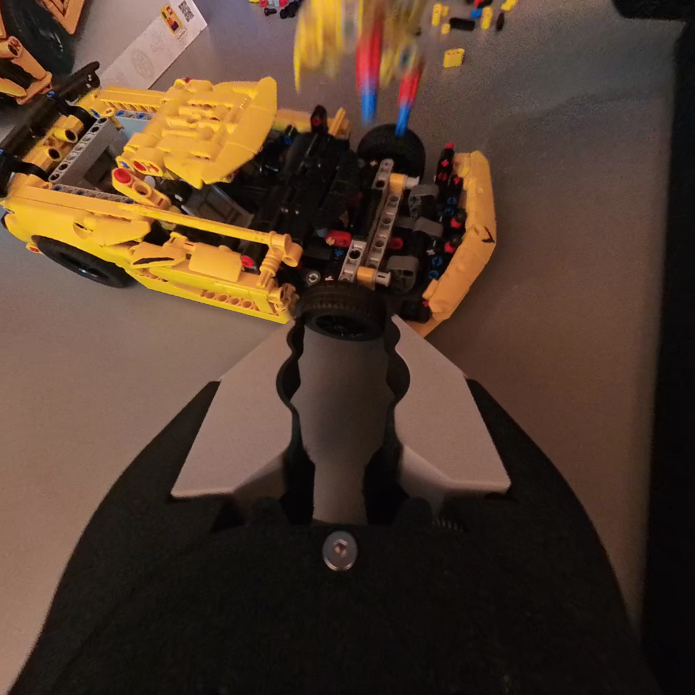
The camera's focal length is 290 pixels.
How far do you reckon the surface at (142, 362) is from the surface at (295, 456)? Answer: Looks like 150 mm.
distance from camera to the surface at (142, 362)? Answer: About 173 mm.
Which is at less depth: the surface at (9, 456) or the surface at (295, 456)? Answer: The surface at (295, 456) sits closer.
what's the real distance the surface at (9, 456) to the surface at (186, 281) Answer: Somewhere around 140 mm.
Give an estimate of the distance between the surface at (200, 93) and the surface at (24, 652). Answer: Around 264 mm, point to point.
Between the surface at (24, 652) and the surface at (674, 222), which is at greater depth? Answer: Looks like the surface at (674, 222).
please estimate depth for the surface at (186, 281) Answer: That's 148 mm.
